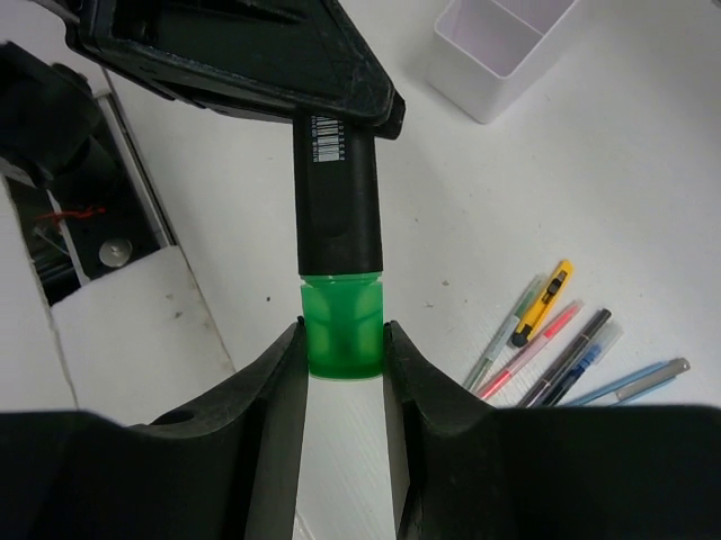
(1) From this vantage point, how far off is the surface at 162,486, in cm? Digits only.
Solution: 4.6
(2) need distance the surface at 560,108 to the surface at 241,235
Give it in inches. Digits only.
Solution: 14.6
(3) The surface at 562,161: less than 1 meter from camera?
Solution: Yes
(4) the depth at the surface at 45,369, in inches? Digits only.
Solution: 15.3
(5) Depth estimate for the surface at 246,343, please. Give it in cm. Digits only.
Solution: 40.0
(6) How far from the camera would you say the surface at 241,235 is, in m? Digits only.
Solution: 0.434
